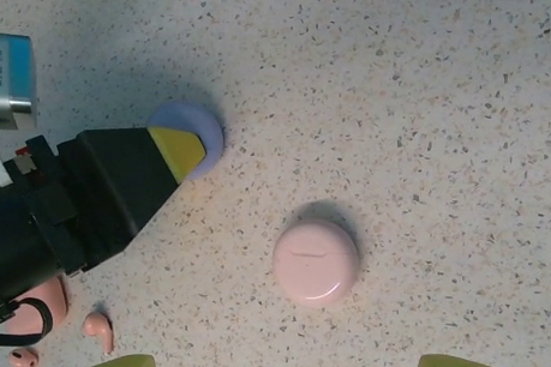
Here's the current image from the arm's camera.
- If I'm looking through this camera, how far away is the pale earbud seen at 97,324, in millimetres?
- 336 mm
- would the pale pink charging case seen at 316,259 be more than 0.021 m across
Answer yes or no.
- yes
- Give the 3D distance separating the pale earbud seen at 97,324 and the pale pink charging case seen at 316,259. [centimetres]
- 18.0 cm
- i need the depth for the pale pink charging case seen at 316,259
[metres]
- 0.254 m
